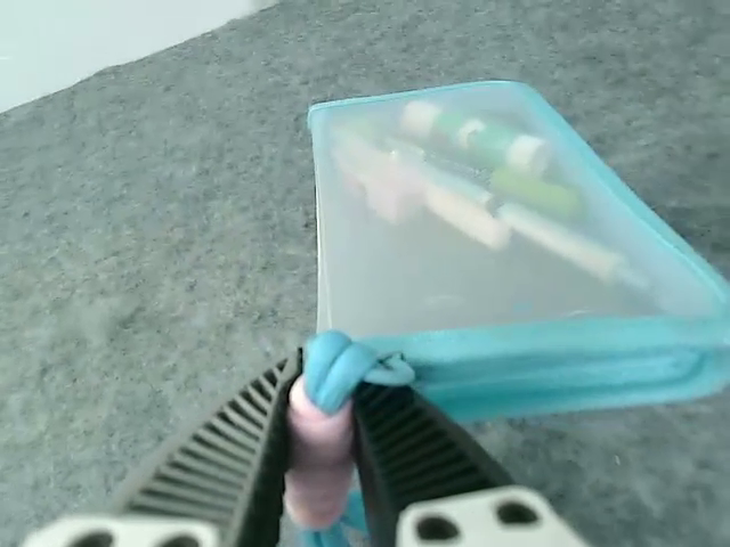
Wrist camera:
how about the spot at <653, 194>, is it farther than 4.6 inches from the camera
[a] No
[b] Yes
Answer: [b] Yes
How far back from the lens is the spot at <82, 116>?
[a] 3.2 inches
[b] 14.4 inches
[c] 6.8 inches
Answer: [b] 14.4 inches
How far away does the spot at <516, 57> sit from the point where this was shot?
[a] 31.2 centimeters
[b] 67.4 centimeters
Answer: [a] 31.2 centimeters
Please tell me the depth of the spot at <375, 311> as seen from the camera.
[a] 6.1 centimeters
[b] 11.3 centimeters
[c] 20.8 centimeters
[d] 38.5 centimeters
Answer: [c] 20.8 centimeters
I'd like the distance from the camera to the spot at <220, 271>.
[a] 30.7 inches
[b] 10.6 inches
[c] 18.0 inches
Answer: [b] 10.6 inches
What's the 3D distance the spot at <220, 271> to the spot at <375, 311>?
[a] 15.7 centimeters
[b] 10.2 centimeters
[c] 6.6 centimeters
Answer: [b] 10.2 centimeters
